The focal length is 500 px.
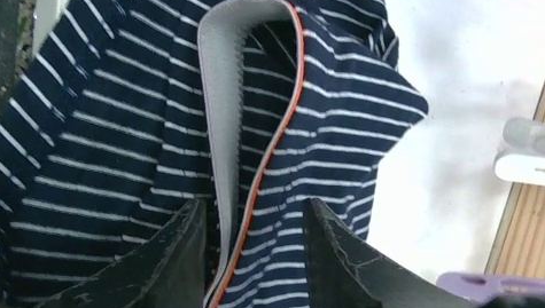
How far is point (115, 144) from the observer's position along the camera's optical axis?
13.8cm

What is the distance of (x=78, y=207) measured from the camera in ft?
0.44

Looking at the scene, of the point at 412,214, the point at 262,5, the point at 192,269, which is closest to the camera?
the point at 192,269

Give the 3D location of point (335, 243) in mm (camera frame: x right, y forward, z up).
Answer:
(13, 104, -19)

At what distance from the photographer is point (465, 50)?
269 millimetres

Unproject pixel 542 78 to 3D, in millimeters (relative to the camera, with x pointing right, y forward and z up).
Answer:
(190, 352, 53)

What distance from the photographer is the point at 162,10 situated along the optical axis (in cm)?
14.0

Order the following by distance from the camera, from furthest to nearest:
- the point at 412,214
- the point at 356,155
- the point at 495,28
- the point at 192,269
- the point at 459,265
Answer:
the point at 459,265
the point at 495,28
the point at 412,214
the point at 356,155
the point at 192,269

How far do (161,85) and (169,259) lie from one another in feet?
0.21

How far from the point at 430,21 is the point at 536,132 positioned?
0.07m

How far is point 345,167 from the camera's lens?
0.18 metres

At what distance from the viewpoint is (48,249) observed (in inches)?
5.13

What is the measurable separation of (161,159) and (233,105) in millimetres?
27

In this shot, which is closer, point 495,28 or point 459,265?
point 495,28

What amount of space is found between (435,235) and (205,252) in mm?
181

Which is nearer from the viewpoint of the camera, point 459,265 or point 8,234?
point 8,234

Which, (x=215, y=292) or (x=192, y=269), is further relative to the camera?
(x=215, y=292)

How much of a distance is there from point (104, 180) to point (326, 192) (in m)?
0.08

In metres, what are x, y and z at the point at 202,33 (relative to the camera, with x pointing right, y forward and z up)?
(-0.021, 0.145, 0.035)

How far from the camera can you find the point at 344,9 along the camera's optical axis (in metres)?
0.18

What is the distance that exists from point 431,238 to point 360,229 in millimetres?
94

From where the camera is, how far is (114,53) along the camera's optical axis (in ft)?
0.44

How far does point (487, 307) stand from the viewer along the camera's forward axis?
38 mm
